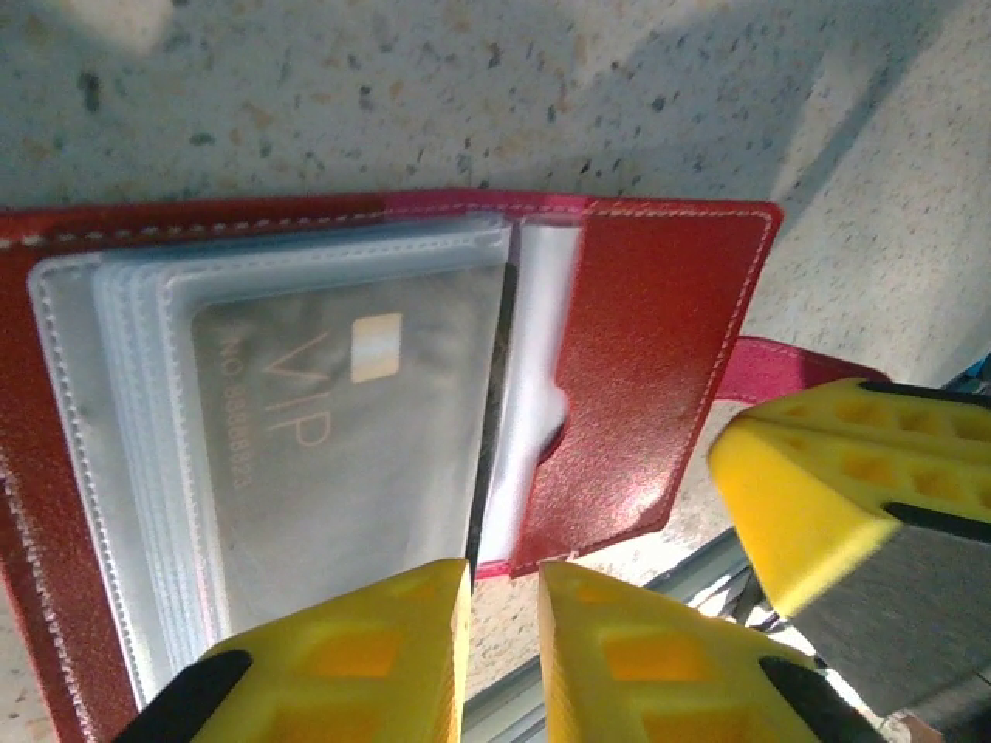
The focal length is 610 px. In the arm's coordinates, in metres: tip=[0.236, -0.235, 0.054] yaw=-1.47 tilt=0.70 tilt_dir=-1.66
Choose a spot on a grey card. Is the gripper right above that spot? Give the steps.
Grey card: pixel (342, 393)
Spot straight below the gripper: (402, 486)
Error right in the picture ≈ -0.008 m
Error up in the picture ≈ 0.025 m
Picture right, in the arm's axes = (cos(yaw), sin(yaw)) = (cos(-1.47), sin(-1.47)) = (0.101, -0.995)
Picture up, in the arm's axes = (-sin(yaw), cos(yaw)) = (0.995, 0.101)
Move = error right × picture right + error up × picture up = -0.008 × (0.101, -0.995) + 0.025 × (0.995, 0.101) = (0.024, 0.010) m
Target = tip + move = (0.236, -0.235) + (0.024, 0.010) = (0.260, -0.225) m
Length of the move = √(0.024² + 0.010²) = 0.026 m
Lined up (within 0.02 m)? 0.026 ≥ 0.02, so no
